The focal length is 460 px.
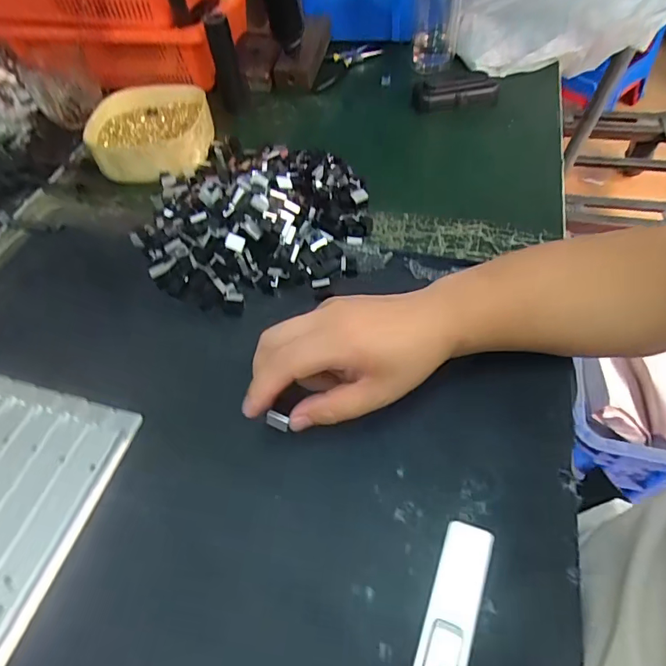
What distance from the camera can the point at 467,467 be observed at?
318 mm

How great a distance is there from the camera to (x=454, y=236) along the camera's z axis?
1.526 feet

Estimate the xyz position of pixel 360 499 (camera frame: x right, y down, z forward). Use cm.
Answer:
(1.9, 11.3, 31.2)

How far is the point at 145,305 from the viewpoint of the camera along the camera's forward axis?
0.43m

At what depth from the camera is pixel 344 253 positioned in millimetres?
449

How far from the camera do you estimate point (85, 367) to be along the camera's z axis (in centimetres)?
40.0

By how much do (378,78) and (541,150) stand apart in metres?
0.44

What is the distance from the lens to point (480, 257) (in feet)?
1.45

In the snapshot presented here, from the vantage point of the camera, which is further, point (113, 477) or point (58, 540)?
point (113, 477)

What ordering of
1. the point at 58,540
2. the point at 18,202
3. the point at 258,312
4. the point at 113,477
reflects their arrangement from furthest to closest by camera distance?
the point at 18,202 → the point at 258,312 → the point at 113,477 → the point at 58,540

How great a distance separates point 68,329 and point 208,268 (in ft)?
0.46

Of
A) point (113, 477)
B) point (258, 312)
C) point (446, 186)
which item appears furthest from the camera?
point (446, 186)

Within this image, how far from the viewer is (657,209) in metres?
1.30

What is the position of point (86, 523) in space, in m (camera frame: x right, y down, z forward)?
(-0.166, 0.129, 0.309)

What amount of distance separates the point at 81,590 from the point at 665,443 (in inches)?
25.84

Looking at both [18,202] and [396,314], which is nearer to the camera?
[396,314]

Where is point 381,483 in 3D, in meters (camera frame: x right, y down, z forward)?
(0.033, 0.103, 0.315)

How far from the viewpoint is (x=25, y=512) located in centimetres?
30.7

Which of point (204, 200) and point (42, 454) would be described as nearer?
point (42, 454)

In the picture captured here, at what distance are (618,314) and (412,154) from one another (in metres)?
0.51

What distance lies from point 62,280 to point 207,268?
6.12 inches

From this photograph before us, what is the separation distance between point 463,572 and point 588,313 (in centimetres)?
19.9

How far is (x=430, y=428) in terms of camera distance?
32.9cm
